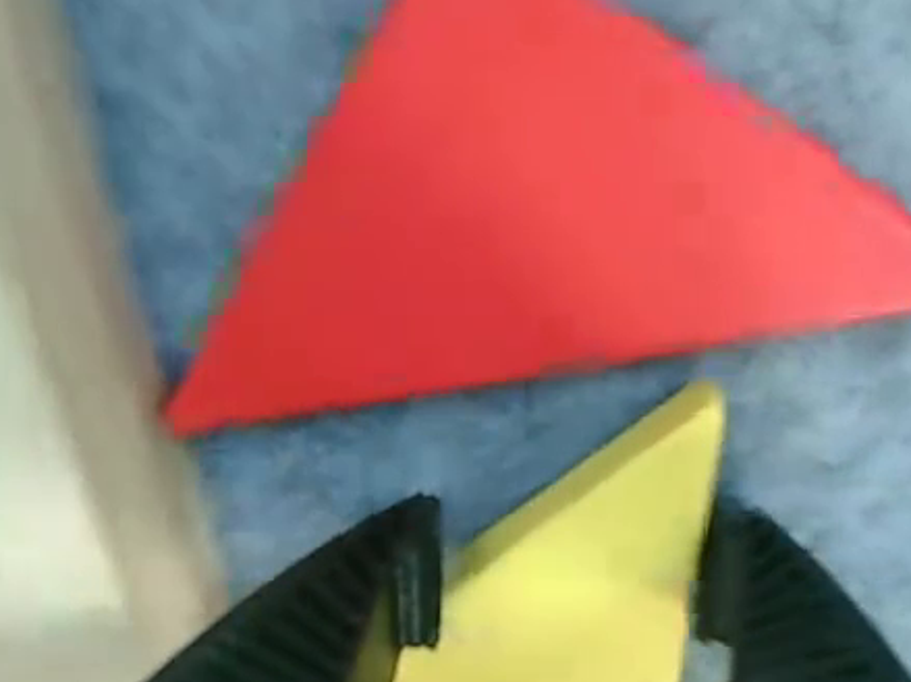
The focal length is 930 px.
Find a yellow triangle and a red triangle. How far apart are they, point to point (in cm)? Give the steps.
Yellow triangle: pixel (567, 662), depth ≈ 12.3 cm
Red triangle: pixel (557, 247), depth ≈ 9.9 cm
Offset in the image plane ≈ 5.2 cm
Depth offset = 12.3 − 9.9 = 2.4 cm
Straight-line distance = √(offset in the image plane² + depth offset²) = √(5.2² + 2.4²) = 5.7 cm
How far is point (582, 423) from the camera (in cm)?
11.8
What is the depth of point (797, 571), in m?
0.105
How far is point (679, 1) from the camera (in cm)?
9.7
